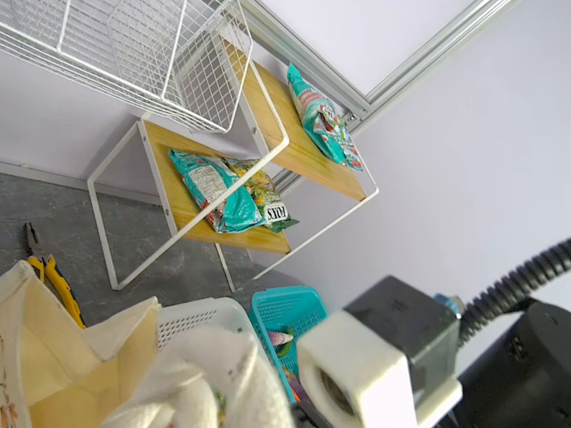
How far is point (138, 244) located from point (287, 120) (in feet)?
1.101

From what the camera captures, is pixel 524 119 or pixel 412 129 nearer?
pixel 524 119

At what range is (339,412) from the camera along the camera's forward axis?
131 millimetres

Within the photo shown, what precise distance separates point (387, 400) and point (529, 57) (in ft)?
2.739

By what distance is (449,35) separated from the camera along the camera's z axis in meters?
0.829

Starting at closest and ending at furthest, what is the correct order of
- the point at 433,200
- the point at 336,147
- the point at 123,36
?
the point at 123,36 < the point at 336,147 < the point at 433,200

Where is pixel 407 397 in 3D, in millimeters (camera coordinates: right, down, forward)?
(37, 53, 121)

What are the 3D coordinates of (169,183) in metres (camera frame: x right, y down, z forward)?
(-0.174, -0.040, 0.592)

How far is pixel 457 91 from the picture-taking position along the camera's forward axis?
2.755ft

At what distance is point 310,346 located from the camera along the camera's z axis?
127 mm

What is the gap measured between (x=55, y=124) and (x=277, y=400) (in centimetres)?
64.4

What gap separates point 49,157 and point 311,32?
462 millimetres

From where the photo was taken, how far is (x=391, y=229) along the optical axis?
86.6 cm

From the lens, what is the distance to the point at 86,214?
2.131 feet

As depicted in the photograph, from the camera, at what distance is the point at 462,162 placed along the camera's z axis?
813 millimetres

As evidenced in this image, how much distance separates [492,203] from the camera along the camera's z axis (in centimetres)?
77.7

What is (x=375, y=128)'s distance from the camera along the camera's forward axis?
918mm

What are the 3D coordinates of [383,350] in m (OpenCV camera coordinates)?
(0.029, 0.039, 0.120)

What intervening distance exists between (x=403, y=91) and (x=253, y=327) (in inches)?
21.78

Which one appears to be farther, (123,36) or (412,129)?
(412,129)

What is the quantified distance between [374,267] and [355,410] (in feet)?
2.564

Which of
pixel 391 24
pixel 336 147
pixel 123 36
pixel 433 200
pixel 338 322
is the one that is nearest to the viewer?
pixel 338 322

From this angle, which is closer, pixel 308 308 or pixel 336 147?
pixel 336 147
